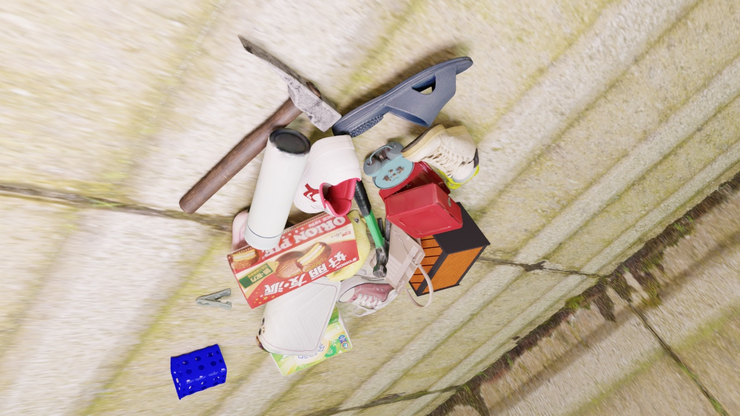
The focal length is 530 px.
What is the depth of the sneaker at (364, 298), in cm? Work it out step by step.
Edges: (339, 294), (398, 294)
Real size parallel to the image plane ~ 15.7 cm
Apparent size = 398 - 339 = 59 px
Distance = focal length * real size / apparent size = 530 * 15.7 / 59 = 141.0 cm
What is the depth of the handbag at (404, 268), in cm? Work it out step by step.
Edges: (394, 224), (416, 306)
Real size parallel to the image plane ~ 20.2 cm
Apparent size = sqrt((416 - 394)**2 + (306 - 224)**2) = 85 px
Distance = focal length * real size / apparent size = 530 * 20.2 / 85 = 126.0 cm
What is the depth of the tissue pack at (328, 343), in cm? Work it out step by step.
Edges: (280, 372), (345, 326)
Real size parallel to the image plane ~ 20.3 cm
Apparent size = sqrt((345 - 280)**2 + (372 - 326)**2) = 80 px
Distance = focal length * real size / apparent size = 530 * 20.3 / 80 = 134.5 cm
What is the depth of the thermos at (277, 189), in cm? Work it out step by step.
Edges: (292, 129), (261, 250)
Real size parallel to the image plane ~ 20.5 cm
Apparent size = sqrt((292 - 261)**2 + (250 - 129)**2) = 125 px
Distance = focal length * real size / apparent size = 530 * 20.5 / 125 = 86.9 cm
